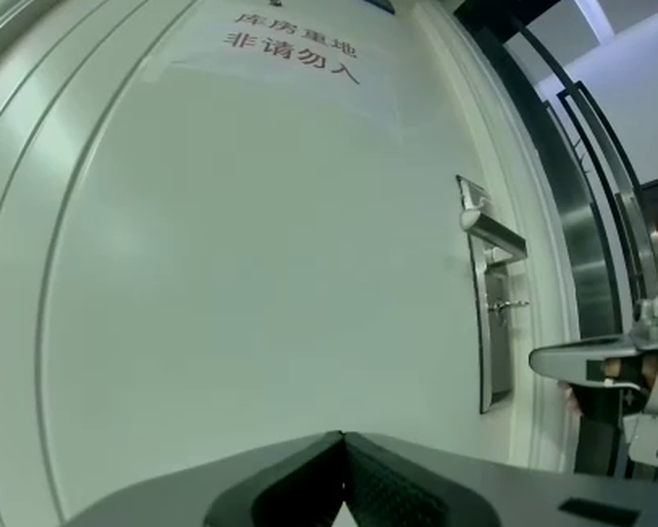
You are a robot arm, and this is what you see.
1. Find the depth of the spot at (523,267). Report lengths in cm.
31.2 cm.
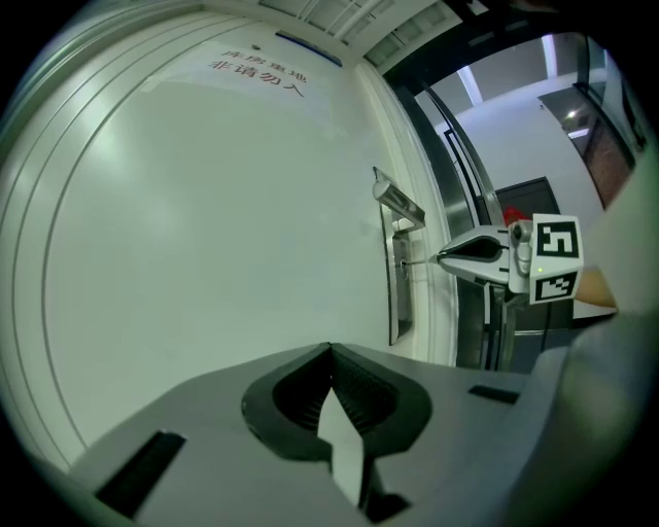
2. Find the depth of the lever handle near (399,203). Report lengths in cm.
17.8 cm.
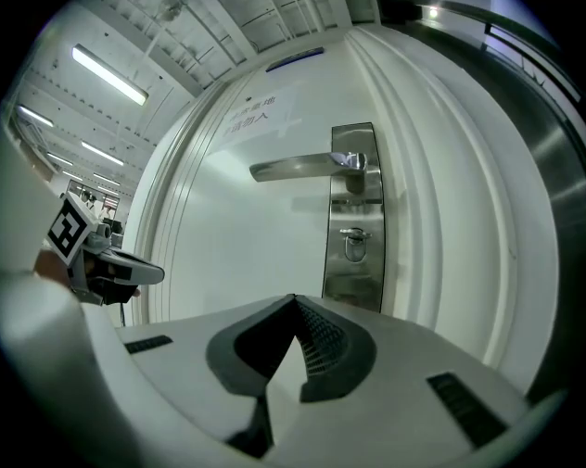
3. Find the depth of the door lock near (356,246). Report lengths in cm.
15.6 cm.
